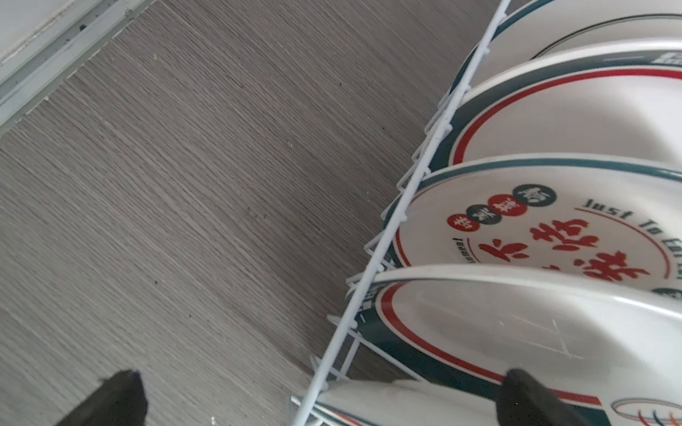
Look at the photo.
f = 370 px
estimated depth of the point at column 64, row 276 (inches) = 8.7
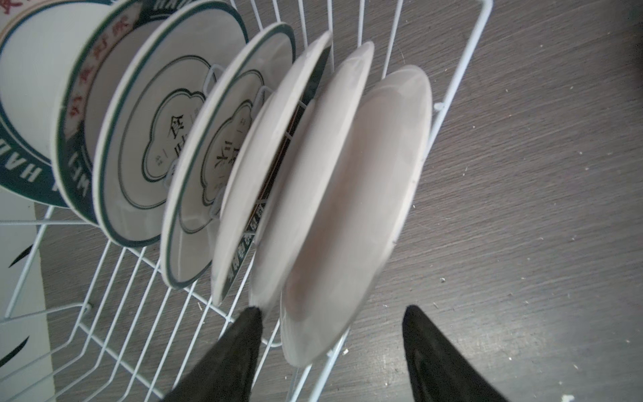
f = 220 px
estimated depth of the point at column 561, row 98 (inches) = 8.1
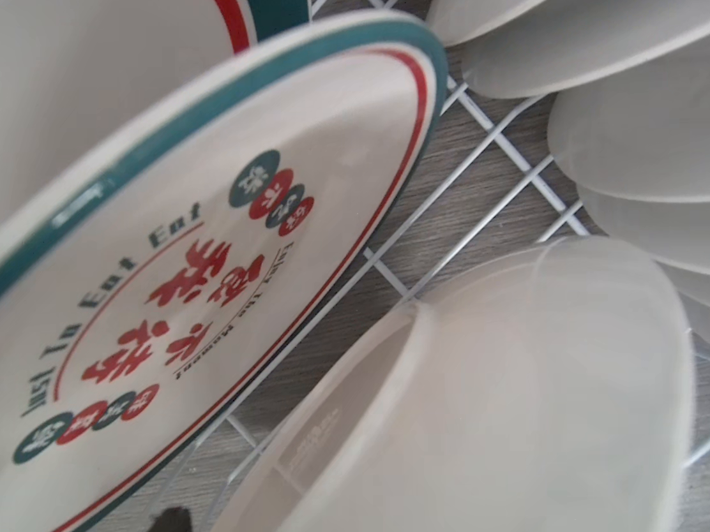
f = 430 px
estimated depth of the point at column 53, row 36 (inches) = 3.7
